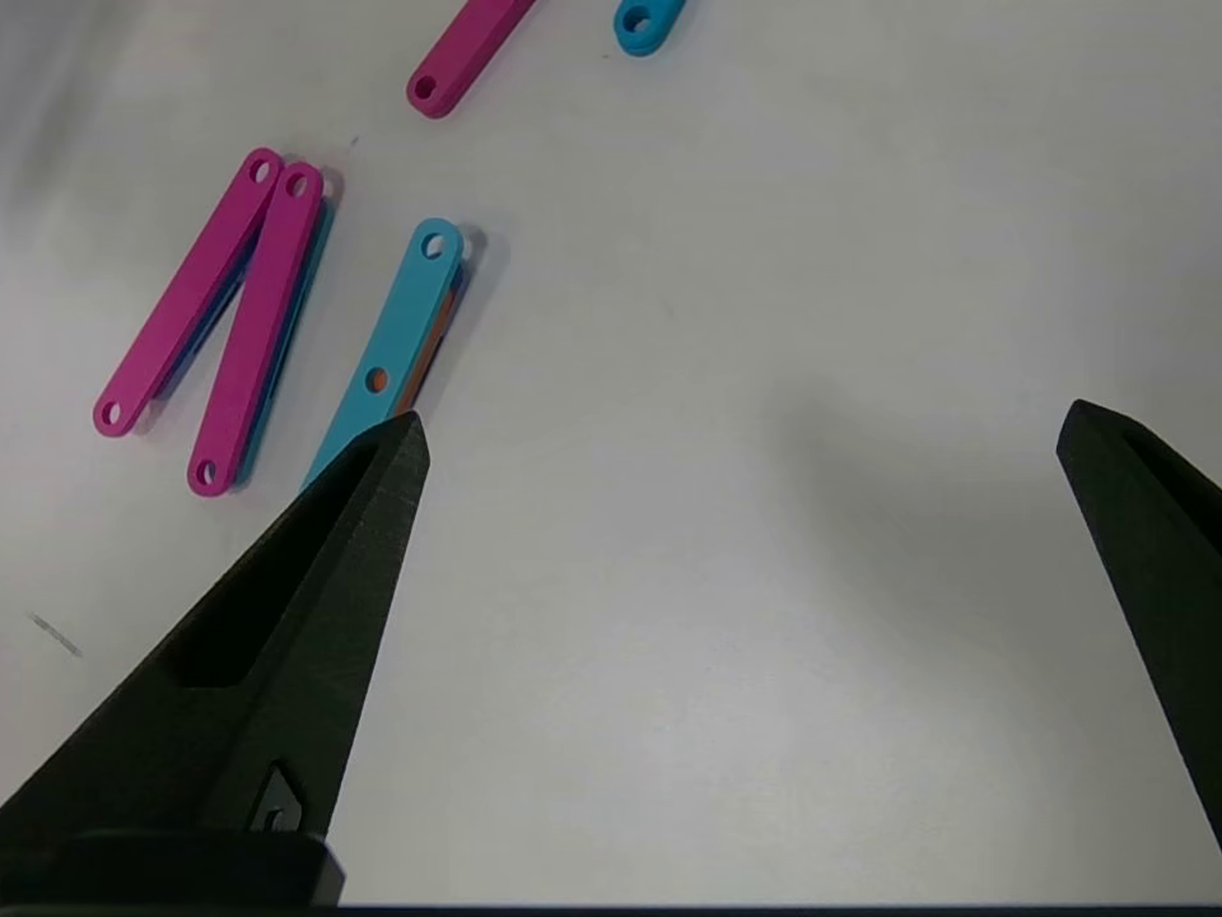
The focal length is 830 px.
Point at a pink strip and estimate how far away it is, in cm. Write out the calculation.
Pixel: (297, 195)
Endpoints: (206, 495), (307, 164)
Size in the image = sqrt((307 - 206)^2 + (495 - 164)^2) = 346 px
Real size ≈ 12.8 cm
Depth = focal length * real size / size in the image = 830 * 12.8 / 346 = 30.7 cm
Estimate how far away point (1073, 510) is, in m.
0.222
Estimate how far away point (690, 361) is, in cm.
26.2
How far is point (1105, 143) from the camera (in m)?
0.234
